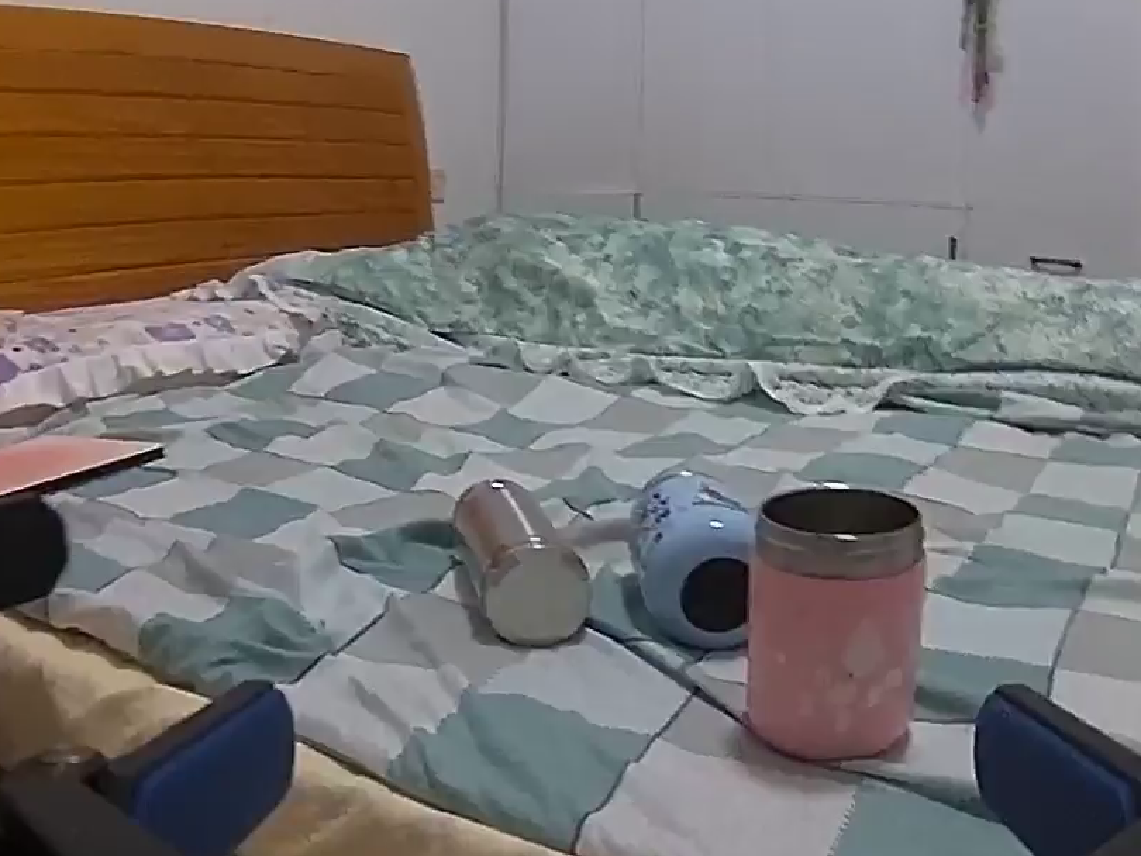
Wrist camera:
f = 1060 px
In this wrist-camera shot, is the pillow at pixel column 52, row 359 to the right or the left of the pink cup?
left

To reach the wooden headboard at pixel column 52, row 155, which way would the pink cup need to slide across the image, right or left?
left

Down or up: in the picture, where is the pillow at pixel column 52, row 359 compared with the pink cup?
up

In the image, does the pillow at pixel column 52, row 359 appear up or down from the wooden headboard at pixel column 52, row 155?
down

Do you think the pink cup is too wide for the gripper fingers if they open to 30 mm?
yes

